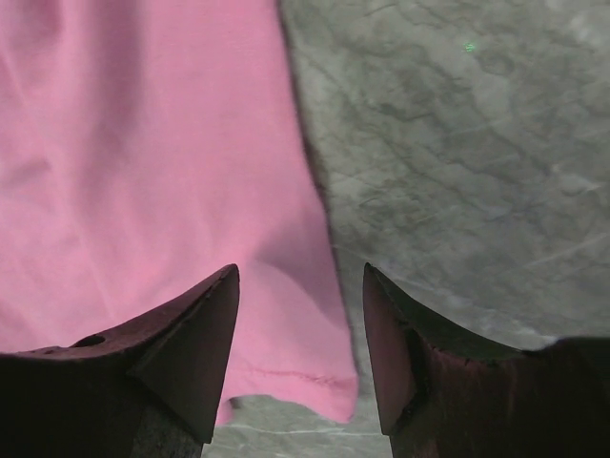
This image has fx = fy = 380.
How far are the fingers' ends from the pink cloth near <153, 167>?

0.074 metres

